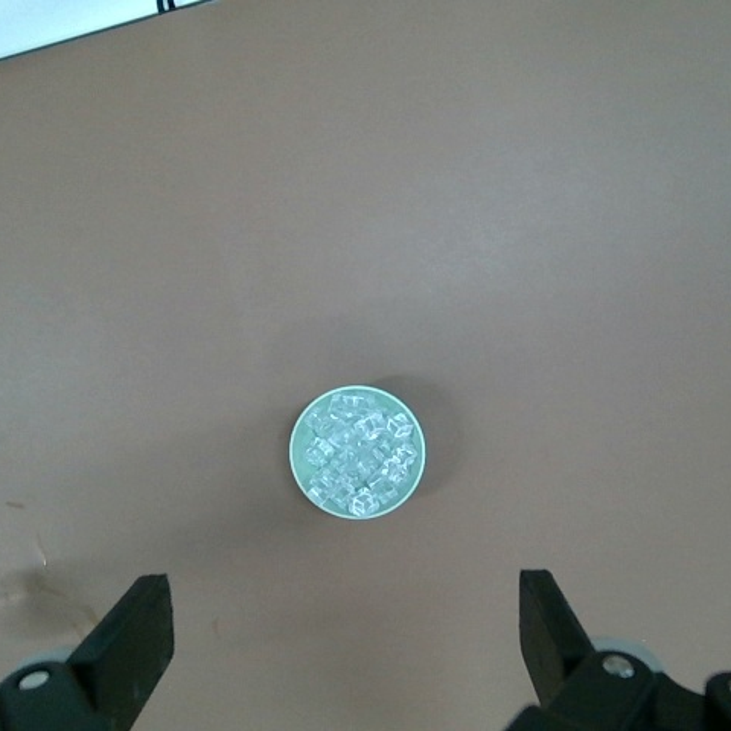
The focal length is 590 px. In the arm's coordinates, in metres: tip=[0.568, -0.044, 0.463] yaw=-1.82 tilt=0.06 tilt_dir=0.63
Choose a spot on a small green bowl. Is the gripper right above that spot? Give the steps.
Small green bowl: at (302, 468)
Spot straight below the gripper: (390, 395)
Error right in the picture ≈ -0.090 m
Error up in the picture ≈ -0.072 m
Picture right, in the arm's axes = (cos(yaw), sin(yaw)) = (cos(-1.82), sin(-1.82)) = (-0.247, -0.969)
Picture up, in the arm's axes = (-sin(yaw), cos(yaw)) = (0.969, -0.247)
Move = error right × picture right + error up × picture up = -0.090 × (-0.247, -0.969) + (-0.072) × (0.969, -0.247) = (-0.048, 0.105) m
Goal = tip + move = (0.568, -0.044) + (-0.048, 0.105) = (0.520, 0.061) m
Length of the move = √((-0.048)² + 0.105²) = 0.115 m
Lined up (within 0.02 m)? 0.115 ≥ 0.02, so no
